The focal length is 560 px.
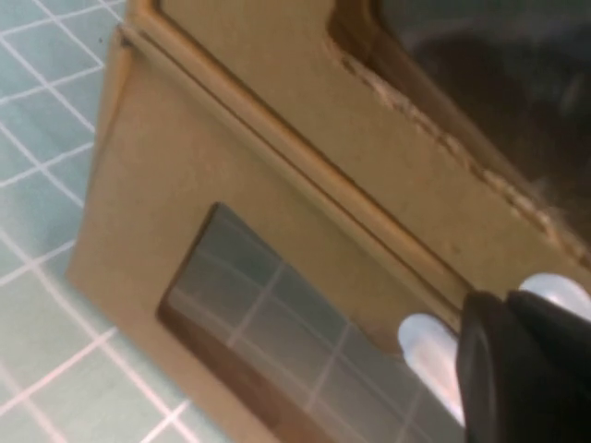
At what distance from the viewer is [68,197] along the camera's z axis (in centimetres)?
30.7

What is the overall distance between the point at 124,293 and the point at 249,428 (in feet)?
0.266

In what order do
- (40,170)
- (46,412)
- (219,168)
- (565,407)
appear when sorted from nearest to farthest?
1. (565,407)
2. (219,168)
3. (46,412)
4. (40,170)

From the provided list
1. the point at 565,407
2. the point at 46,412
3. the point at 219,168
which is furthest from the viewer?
the point at 46,412

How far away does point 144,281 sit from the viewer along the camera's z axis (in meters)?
0.229

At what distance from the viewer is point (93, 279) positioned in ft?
0.820

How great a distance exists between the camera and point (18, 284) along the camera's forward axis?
0.882 feet

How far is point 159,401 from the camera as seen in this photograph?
10.68 inches

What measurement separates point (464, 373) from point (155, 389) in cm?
19.4

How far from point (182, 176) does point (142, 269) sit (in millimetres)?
60

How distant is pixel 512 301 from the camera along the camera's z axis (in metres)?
0.108

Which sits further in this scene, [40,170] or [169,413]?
[40,170]

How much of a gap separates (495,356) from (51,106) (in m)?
0.325

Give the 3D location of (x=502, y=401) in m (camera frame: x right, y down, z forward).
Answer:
(0.028, 0.023, 0.073)

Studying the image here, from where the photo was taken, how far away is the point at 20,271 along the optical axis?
0.895 feet

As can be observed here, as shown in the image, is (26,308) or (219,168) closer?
(219,168)

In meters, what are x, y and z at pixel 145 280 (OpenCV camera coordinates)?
(-0.058, 0.022, 0.229)

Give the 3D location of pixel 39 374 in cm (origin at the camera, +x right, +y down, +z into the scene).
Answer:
(-11.1, 6.5, 25.1)

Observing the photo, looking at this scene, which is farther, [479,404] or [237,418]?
[237,418]

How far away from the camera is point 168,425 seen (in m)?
0.267

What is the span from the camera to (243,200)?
0.171 m

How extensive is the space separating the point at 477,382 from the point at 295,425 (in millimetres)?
156

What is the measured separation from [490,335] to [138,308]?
0.180 meters
